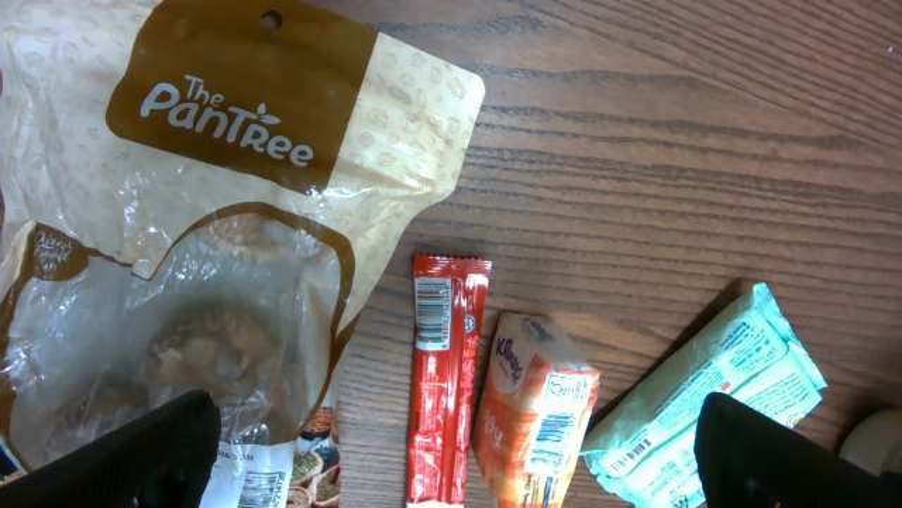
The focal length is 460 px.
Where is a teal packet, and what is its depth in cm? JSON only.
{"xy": [743, 360], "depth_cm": 22.4}
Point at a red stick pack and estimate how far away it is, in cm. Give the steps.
Pixel: (448, 277)
Opposite edges: (412, 380), (473, 385)
Size in the image = sqrt((473 - 412)**2 + (385 - 380)**2) = 61 px
Actual size ~ 2.8 cm
Distance from the camera = focal length * actual size / size in the image = 460 * 2.8 / 61 = 21.1 cm
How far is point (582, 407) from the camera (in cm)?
17.4
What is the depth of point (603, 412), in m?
0.245
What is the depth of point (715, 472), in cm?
8.3
